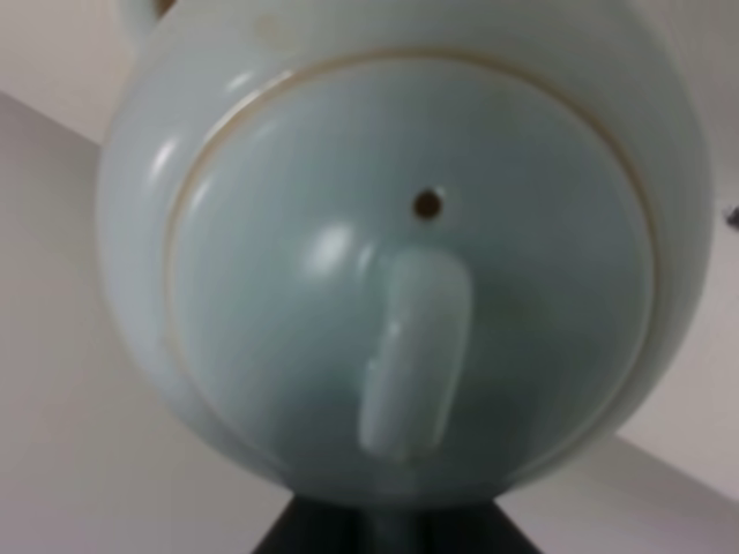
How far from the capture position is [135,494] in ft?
1.283

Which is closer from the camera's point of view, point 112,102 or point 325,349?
point 325,349

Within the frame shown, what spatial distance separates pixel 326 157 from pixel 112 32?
268mm

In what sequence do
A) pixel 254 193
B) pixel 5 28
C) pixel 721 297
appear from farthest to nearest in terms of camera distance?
1. pixel 5 28
2. pixel 721 297
3. pixel 254 193

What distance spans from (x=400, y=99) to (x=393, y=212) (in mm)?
12

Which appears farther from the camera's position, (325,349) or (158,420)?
(158,420)

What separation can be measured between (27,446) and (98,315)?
81 millimetres

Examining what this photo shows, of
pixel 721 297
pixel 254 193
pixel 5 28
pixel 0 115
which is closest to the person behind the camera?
pixel 254 193

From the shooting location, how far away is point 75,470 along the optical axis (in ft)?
1.289

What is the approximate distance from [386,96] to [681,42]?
0.408 feet

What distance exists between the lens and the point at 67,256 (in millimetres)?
424

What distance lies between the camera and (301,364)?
0.079 metres

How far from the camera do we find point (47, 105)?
410 mm

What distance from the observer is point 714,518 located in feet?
1.363

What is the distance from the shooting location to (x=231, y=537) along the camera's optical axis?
388mm

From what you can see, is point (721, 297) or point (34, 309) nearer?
point (721, 297)

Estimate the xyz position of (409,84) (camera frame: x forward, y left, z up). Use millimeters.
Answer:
(75, -4, 21)

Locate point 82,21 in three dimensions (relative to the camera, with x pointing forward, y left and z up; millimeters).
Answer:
(306, 127, 113)

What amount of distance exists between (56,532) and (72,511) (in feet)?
0.043

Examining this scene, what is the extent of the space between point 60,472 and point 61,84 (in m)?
0.211

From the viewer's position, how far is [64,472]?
15.43 inches

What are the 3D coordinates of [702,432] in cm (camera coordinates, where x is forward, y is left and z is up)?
(34.7, -16.0, -7.4)

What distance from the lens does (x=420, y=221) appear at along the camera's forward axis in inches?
2.95
